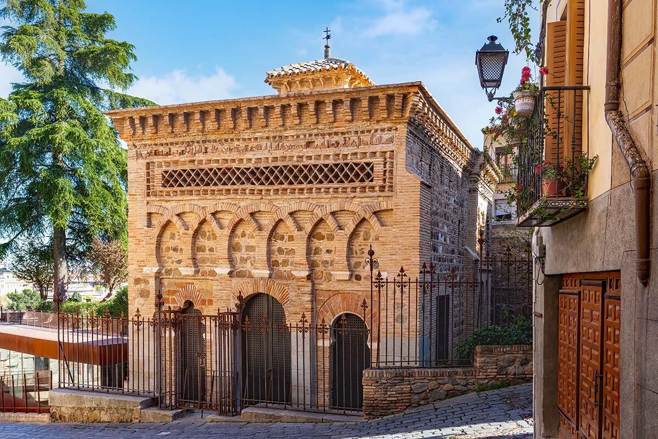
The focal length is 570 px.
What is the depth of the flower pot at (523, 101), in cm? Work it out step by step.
Edges: (524, 89), (524, 116)
True size ≈ 25.6 cm
Size in pixels = 116 - 89 = 27 px
Depth = focal length · true size / size in pixels = 570 · 25.6 / 27 = 540.4 cm
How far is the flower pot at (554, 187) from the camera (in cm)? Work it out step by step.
Edges: (541, 187), (564, 187)
True size ≈ 18.3 cm
Size in pixels = 564 - 541 = 23 px
Depth = focal length · true size / size in pixels = 570 · 18.3 / 23 = 453.5 cm
